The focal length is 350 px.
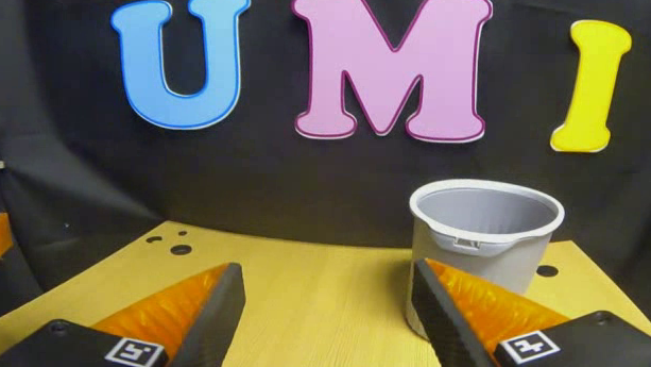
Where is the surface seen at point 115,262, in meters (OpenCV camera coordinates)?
(-0.465, 0.225, 0.646)

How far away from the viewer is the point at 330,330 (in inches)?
20.31

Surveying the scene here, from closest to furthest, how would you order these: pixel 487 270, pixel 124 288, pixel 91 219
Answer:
pixel 487 270
pixel 124 288
pixel 91 219

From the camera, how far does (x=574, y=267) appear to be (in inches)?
22.60

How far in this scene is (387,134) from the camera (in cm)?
59.6

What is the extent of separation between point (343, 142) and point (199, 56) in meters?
0.332

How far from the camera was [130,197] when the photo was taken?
78.4 cm

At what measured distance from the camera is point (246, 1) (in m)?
0.500

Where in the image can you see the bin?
(485, 231)

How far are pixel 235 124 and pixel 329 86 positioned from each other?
0.677ft

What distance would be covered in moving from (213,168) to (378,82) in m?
0.394

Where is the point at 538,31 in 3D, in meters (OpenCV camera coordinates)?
(0.382, -0.280, 0.453)

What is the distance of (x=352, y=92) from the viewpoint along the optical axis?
564 millimetres

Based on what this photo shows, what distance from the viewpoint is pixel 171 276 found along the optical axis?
639 millimetres

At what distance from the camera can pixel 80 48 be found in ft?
1.934

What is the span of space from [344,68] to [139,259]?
63.9 cm

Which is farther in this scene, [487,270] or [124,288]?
[124,288]

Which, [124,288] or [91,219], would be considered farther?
[91,219]

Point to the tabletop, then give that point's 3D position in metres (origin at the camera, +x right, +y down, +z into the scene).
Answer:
[318, 311], at (-0.012, 0.259, 0.566)
